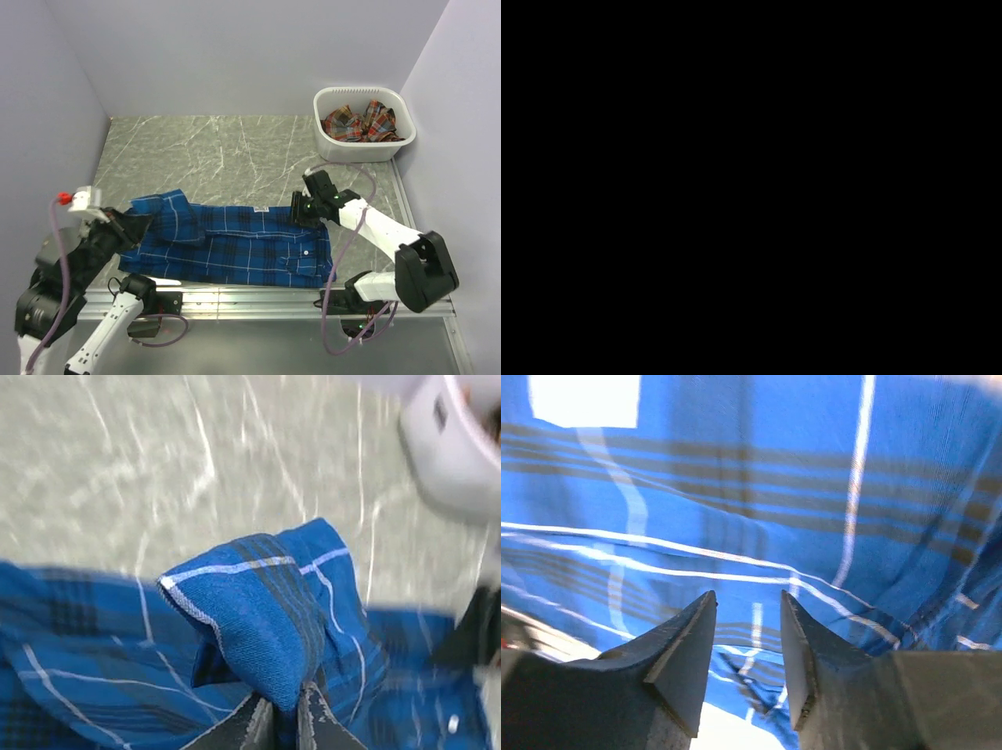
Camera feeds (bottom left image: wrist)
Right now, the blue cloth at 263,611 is 2.6 centimetres from the gripper tips.
